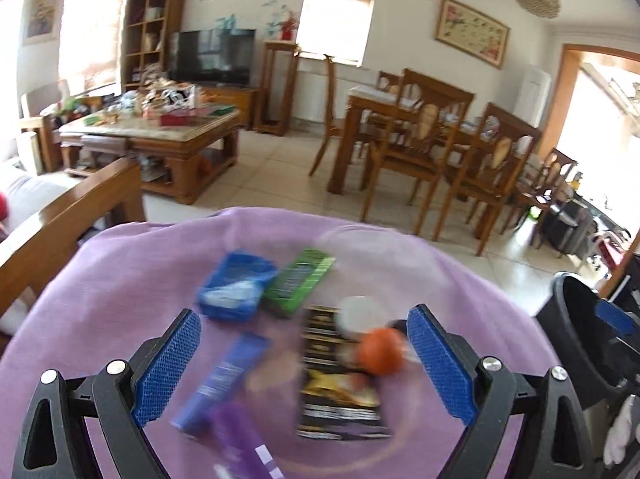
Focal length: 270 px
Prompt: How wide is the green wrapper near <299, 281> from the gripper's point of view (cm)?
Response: 3.2cm.

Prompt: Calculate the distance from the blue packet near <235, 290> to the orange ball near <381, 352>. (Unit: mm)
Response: 125mm.

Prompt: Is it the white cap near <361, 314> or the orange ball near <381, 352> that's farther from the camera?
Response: The white cap.

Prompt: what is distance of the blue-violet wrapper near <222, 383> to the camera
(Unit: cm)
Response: 16.4cm.

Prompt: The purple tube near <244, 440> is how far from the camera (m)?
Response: 0.129m.

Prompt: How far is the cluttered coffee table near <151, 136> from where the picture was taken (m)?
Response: 1.348m.

